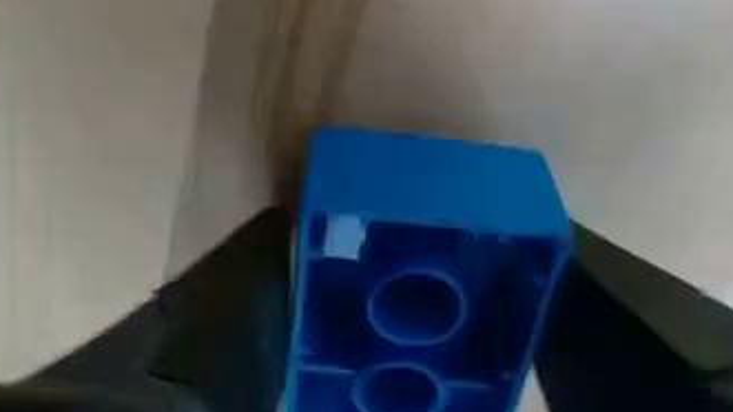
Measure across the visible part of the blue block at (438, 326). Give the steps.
Physical size ≈ 3.0 cm
Opposite edges: (296, 317), (539, 333)
Size in pixels = √((539 − 296)² + (333 − 317)²) = 244 px
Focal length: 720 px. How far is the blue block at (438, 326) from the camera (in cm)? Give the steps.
Distance from the camera = focal length × physical size / size in pixels = 720 × 3.0 / 244 = 8.9 cm
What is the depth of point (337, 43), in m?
0.098
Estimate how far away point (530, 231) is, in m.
0.083
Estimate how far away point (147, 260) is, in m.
0.118
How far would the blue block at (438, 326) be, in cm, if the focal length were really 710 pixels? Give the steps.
Distance from the camera = focal length × physical size / size in pixels = 710 × 3.0 / 244 = 8.7 cm
